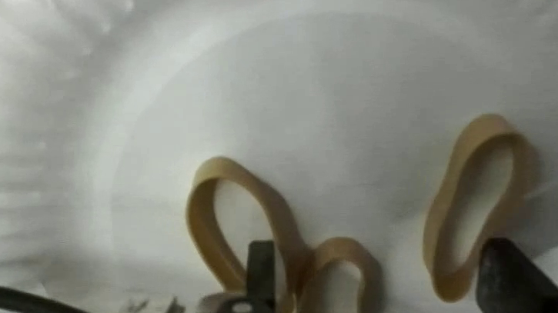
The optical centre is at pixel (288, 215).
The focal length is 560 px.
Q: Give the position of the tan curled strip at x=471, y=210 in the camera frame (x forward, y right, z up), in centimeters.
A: [16.8, 5.6, 0.1]
